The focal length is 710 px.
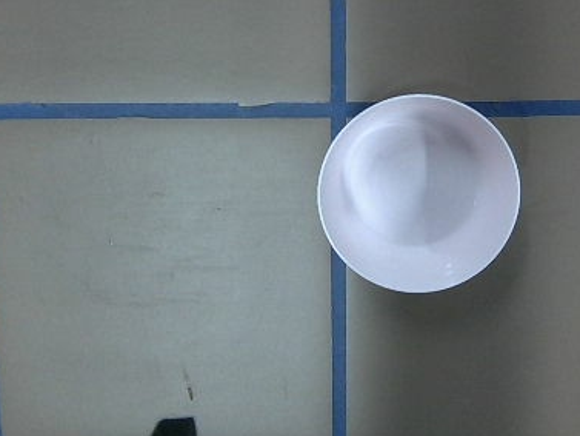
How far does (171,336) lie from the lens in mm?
497

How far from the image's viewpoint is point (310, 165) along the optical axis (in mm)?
461

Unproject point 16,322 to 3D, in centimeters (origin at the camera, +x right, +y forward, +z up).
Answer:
(-18.4, 50.5, -7.0)

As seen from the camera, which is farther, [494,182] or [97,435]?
[97,435]

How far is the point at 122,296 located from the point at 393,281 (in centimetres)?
18.5

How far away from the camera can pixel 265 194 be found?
18.44 inches

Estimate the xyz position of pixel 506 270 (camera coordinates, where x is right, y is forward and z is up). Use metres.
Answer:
(0.143, 0.464, -0.035)

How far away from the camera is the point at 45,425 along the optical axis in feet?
1.709

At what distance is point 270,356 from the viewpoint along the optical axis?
19.44 inches

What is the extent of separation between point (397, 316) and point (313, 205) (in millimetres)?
94

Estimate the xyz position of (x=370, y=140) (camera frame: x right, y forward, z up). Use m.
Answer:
(0.051, 0.448, 0.049)

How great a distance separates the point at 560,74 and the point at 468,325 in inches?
6.90

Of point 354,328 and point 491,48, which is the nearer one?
point 491,48

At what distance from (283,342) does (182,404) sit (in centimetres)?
8.4

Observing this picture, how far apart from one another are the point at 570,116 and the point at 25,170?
353 millimetres

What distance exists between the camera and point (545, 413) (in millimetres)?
484

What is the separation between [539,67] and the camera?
432 mm

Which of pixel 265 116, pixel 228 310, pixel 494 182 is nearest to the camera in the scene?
pixel 494 182

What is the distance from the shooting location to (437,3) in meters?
0.430

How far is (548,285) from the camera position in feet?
1.521

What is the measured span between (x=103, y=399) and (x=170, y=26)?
257 millimetres

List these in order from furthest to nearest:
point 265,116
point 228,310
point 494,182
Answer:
point 228,310 > point 265,116 > point 494,182
